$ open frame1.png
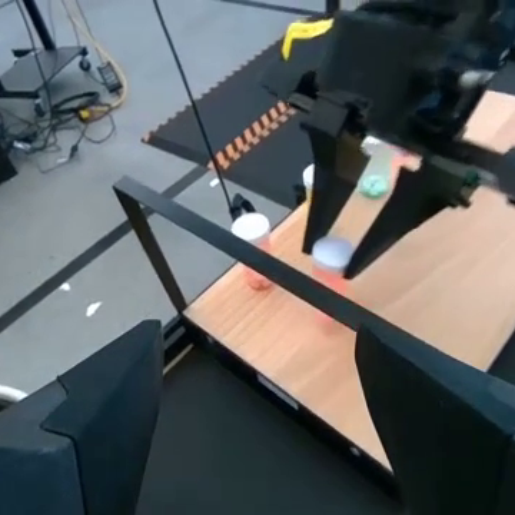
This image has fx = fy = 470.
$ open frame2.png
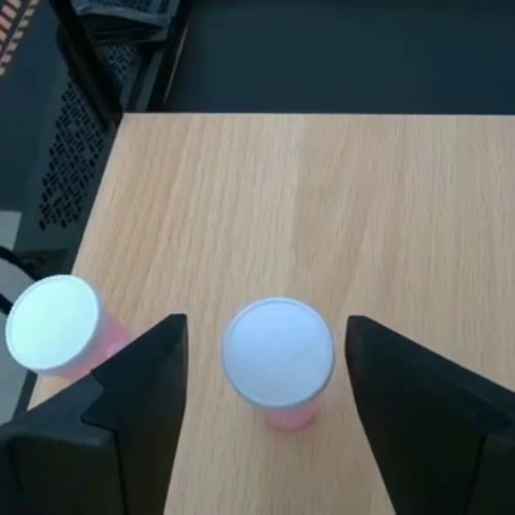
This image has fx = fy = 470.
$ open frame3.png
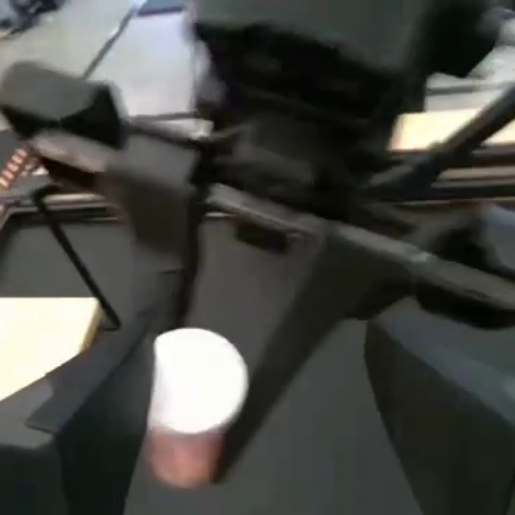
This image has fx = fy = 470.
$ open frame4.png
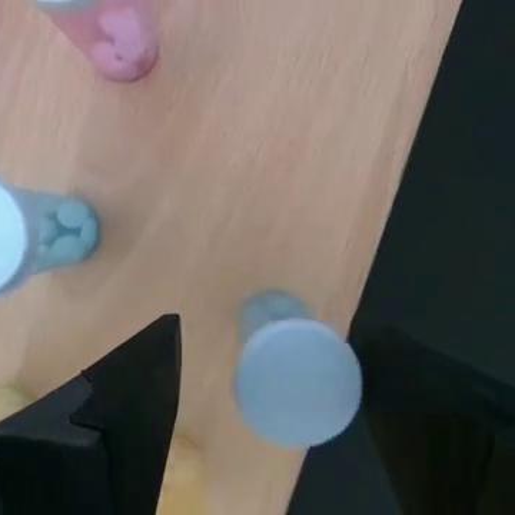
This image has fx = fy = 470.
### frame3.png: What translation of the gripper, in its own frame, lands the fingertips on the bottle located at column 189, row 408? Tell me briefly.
The fingertips need to go 1.7 cm left, 0.8 cm down and 1.4 cm back.

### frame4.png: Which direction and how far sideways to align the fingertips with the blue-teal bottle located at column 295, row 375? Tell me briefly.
Should be 0.3 cm right.

